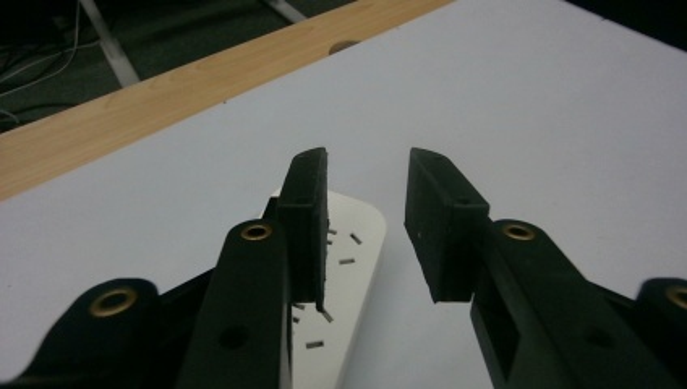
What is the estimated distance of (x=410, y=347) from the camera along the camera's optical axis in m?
0.18

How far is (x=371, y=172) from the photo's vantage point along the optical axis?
9.89 inches

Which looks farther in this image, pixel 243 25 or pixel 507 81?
pixel 243 25

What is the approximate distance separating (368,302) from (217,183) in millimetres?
129

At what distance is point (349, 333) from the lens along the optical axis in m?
0.16

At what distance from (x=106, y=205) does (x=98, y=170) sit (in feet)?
0.11

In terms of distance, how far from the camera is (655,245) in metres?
0.22

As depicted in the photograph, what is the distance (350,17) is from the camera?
407 millimetres

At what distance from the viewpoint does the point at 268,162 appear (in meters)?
0.25

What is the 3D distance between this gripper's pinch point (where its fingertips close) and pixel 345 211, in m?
0.09

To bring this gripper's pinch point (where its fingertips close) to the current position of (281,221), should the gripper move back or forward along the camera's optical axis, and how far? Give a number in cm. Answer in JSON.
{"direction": "back", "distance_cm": 2.8}

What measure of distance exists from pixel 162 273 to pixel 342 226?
0.356ft

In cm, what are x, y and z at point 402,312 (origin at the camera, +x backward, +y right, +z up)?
(-19.3, 3.2, -6.4)

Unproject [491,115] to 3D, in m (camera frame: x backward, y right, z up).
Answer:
(-0.291, 0.123, 0.066)

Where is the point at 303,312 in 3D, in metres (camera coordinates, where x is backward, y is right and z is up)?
(-0.162, -0.018, -0.054)

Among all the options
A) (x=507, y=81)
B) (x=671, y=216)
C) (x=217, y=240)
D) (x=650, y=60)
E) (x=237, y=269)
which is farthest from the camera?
(x=650, y=60)

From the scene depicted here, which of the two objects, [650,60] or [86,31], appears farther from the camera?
[86,31]

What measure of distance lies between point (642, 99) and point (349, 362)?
0.34 m

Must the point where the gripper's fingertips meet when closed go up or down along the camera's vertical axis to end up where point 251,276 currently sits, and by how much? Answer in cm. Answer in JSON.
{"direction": "down", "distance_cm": 1.9}

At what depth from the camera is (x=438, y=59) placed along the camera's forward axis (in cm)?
33.9

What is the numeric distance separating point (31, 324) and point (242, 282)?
0.649 ft

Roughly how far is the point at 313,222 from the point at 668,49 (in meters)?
0.47

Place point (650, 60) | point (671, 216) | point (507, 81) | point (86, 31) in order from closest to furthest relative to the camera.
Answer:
point (671, 216) → point (507, 81) → point (650, 60) → point (86, 31)

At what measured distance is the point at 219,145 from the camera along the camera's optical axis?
263 mm

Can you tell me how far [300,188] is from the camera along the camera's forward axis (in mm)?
85

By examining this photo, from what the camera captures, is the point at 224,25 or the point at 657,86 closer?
the point at 657,86

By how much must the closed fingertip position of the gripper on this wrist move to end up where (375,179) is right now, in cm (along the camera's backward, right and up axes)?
(-14.0, 1.7, 0.6)
